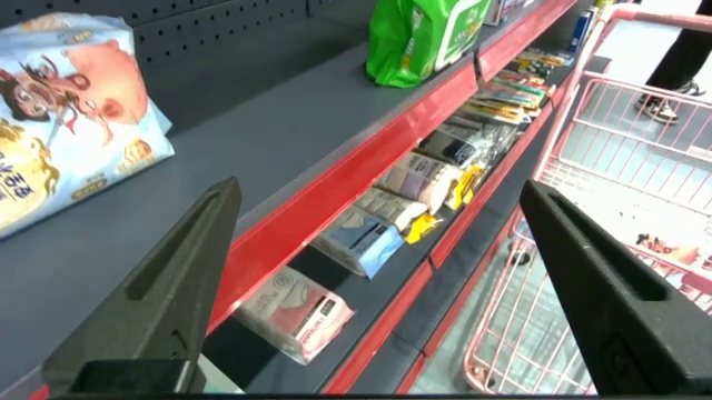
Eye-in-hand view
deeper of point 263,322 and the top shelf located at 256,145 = point 263,322
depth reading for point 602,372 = 8.7 centimeters
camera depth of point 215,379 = 52.1 centimeters
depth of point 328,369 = 61.4 centimeters
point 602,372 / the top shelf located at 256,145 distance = 30.4 centimeters
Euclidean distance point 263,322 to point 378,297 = 22.1 centimeters
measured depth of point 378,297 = 71.2 centimeters
